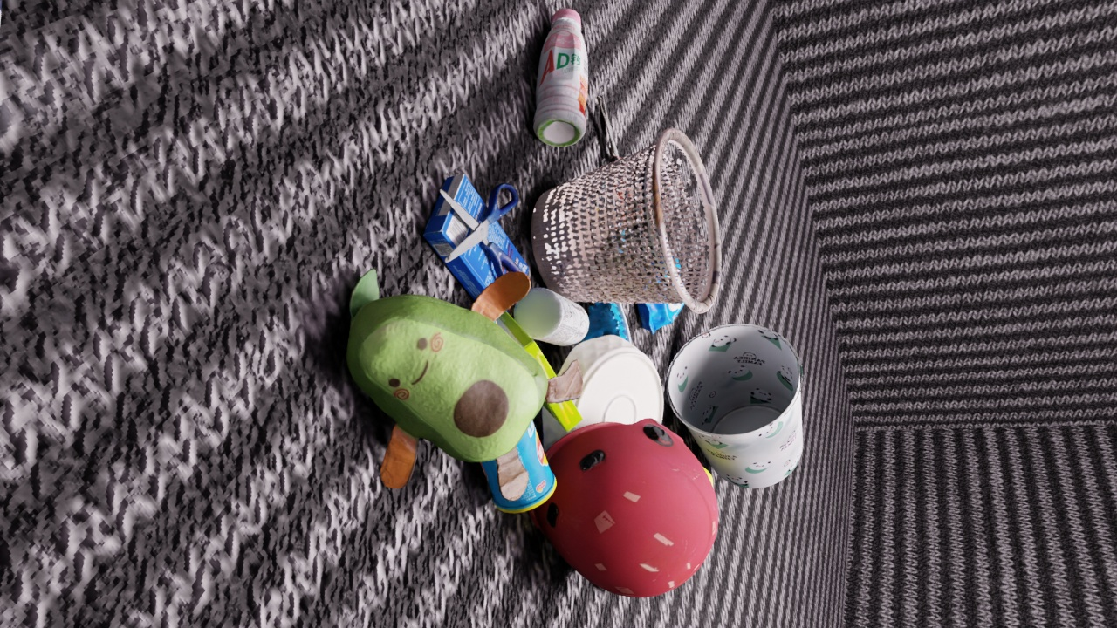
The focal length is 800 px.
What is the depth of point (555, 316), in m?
0.92
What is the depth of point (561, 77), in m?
1.03
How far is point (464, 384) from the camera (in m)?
0.68
